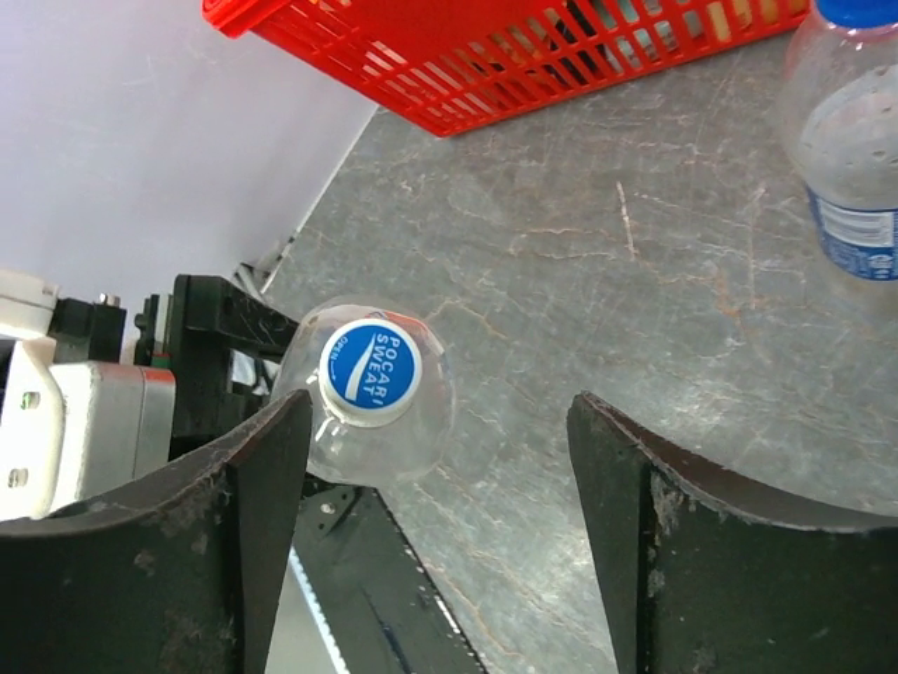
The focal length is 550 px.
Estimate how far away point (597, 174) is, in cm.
43.6
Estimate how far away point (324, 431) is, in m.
0.181
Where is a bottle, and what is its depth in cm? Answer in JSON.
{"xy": [372, 365], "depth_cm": 15.8}
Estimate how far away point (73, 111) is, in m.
0.563
